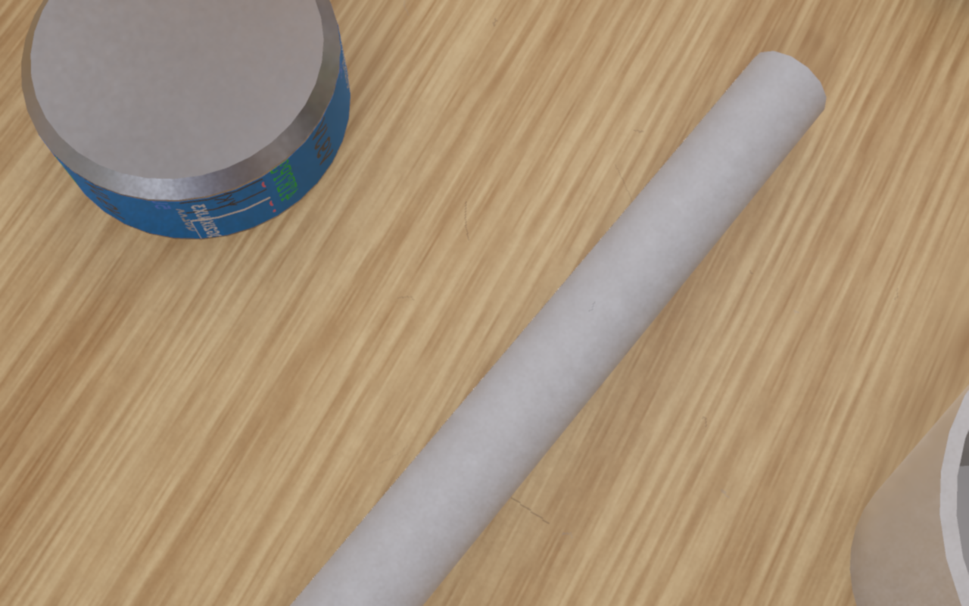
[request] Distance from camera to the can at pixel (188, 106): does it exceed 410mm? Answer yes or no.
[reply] No
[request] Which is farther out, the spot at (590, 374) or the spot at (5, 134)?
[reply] The spot at (5, 134)
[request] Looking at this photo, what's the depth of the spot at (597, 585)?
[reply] 287mm
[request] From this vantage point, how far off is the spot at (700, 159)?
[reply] 299mm
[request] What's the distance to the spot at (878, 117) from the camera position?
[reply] 332mm
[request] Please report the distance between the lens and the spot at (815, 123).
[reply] 331mm
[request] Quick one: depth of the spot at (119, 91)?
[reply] 292mm
